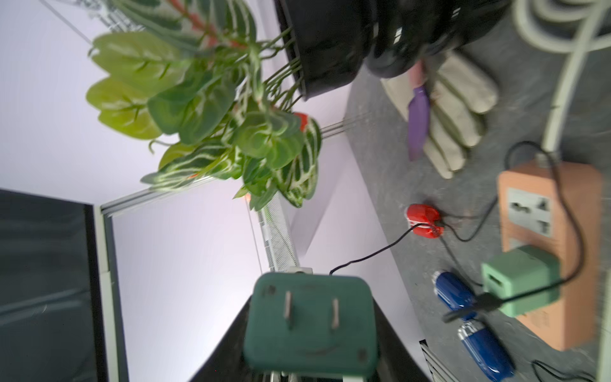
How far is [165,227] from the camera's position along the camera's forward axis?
80.5 centimetres

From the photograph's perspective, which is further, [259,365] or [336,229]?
[336,229]

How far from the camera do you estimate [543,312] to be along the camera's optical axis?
0.198 metres

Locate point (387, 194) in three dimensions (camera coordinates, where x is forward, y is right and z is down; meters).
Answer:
(0.566, 0.214, 0.020)

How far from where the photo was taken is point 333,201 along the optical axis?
0.789 meters

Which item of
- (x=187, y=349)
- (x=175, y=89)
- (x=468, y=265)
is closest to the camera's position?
(x=175, y=89)

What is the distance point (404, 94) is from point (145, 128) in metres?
0.348

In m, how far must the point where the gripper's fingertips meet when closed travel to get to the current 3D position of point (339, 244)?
0.687

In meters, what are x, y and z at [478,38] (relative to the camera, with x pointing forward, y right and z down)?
(0.204, 0.164, -0.131)

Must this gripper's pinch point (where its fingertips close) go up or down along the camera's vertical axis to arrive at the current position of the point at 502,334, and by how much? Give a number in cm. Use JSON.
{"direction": "down", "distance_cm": 14.8}

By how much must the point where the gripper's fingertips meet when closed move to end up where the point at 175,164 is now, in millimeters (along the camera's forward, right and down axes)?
(34, -80, -63)

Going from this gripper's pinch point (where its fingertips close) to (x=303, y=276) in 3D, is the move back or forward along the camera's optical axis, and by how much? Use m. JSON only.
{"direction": "back", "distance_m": 0.024}

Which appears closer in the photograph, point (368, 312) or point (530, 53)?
point (368, 312)

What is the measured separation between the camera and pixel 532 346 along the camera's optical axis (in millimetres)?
260

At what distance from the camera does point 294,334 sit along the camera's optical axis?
0.204ft

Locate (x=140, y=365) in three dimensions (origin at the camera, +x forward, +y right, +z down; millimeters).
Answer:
(713, -555, 559)

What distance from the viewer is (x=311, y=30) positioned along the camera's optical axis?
5.97 inches

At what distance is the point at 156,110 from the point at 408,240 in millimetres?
552

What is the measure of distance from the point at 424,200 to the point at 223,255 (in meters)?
0.668

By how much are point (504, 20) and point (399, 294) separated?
0.717 m

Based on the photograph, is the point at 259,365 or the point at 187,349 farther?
the point at 187,349

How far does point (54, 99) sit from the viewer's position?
0.397m

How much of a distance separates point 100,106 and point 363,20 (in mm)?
183

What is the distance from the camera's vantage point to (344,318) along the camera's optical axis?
2.51 inches

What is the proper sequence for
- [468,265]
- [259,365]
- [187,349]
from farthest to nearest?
1. [187,349]
2. [468,265]
3. [259,365]

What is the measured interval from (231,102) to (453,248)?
15.40 inches

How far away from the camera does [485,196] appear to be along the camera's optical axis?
0.850ft
